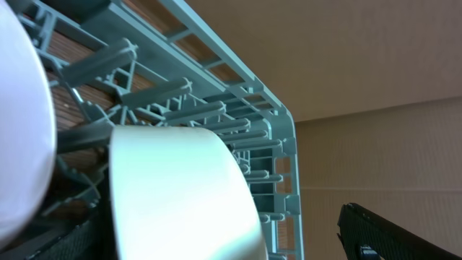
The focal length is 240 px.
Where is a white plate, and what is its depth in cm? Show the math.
Pixel: (185, 213)
Endpoints: (111, 193), (250, 193)
Size in pixels = 250 - 111 = 139 px
True size ~ 4.9 cm
Depth = focal length * true size / size in pixels = 240 * 4.9 / 139 = 8.5 cm
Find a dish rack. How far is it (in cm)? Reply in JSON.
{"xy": [174, 86], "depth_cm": 18.0}
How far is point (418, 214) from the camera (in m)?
0.486
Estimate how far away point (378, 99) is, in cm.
49.8
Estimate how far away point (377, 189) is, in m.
0.533
